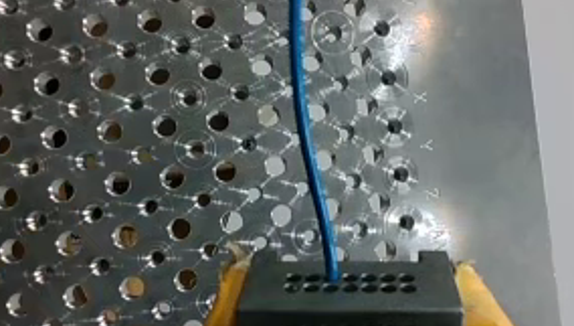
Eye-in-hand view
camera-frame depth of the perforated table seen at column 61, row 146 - 0.238 meters
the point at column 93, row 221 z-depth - 0.237 meters
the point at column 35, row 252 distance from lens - 0.234 meters
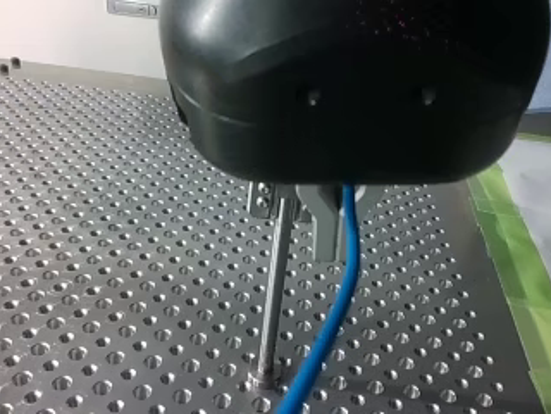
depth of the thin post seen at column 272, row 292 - 0.247 meters
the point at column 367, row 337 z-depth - 0.317 meters
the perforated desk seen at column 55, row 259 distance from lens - 0.348 meters
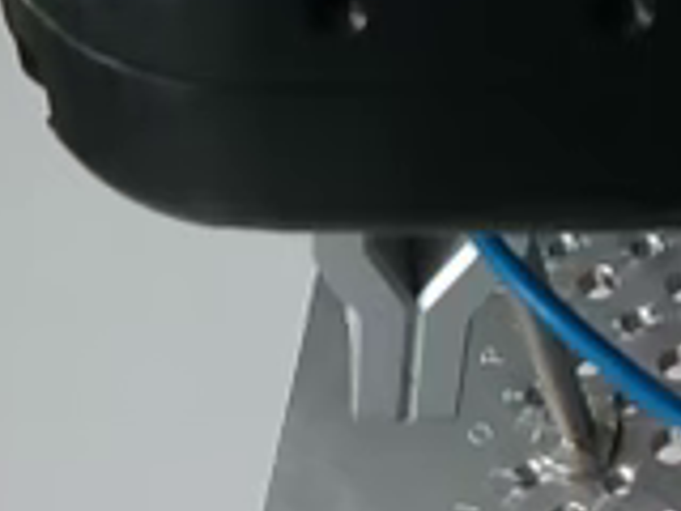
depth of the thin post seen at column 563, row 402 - 0.264 meters
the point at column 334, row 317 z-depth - 0.326 meters
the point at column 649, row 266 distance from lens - 0.307 meters
